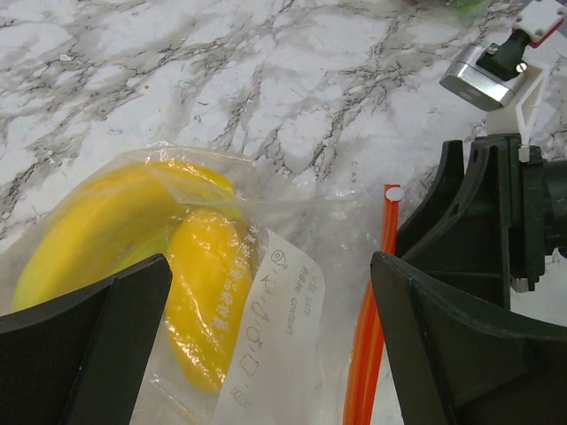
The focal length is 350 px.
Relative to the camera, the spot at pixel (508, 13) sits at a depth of 465 millimetres.
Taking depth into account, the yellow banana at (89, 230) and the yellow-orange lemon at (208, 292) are 90 millimetres apart.
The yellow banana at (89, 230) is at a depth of 222 millimetres.
